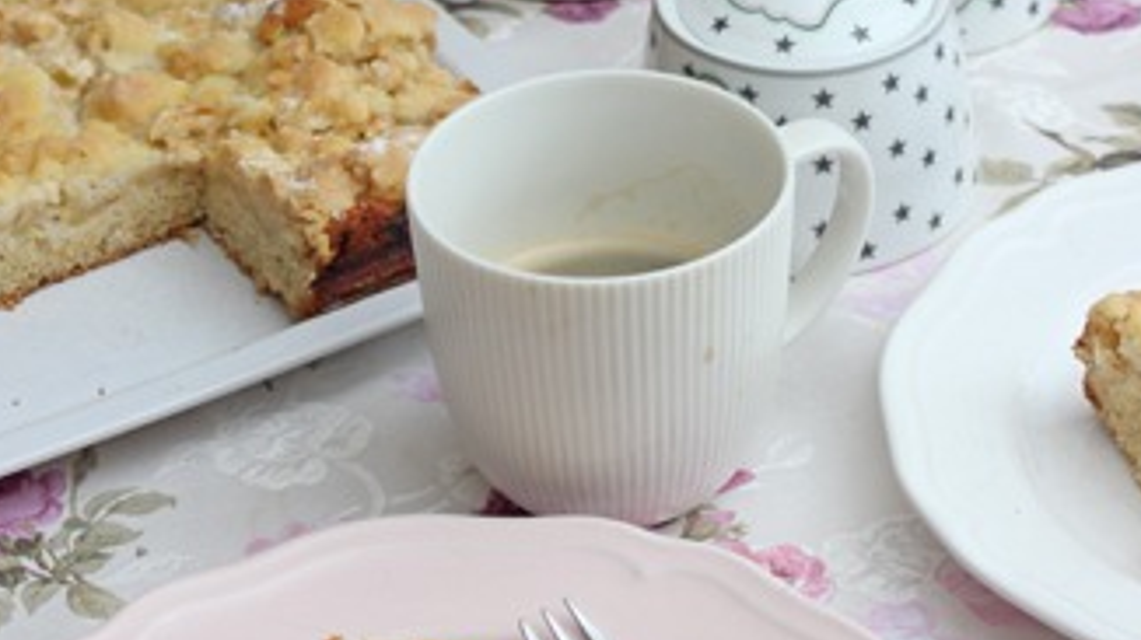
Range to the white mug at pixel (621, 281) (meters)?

Somewhere near 0.909 meters.

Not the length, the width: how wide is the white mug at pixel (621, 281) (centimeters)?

I'd estimate 9.1 centimeters.

